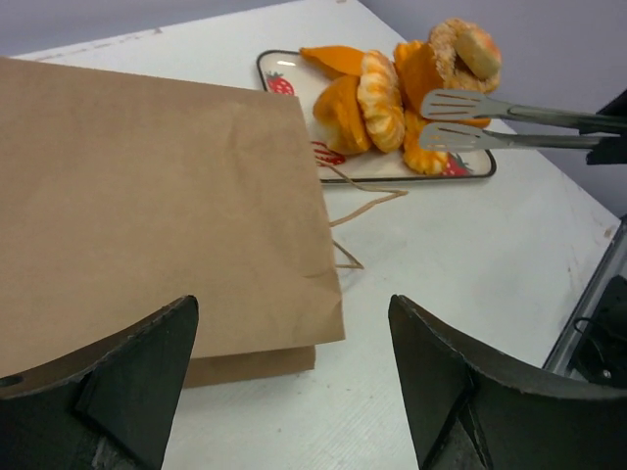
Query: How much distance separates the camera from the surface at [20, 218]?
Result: 24.2 centimetres
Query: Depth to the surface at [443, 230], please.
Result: 51.9 centimetres
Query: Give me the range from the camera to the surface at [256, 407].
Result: 33.6 centimetres
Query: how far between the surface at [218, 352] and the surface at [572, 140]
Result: 36.3 centimetres
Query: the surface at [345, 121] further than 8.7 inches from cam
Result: yes
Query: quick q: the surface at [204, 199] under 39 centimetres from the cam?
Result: yes
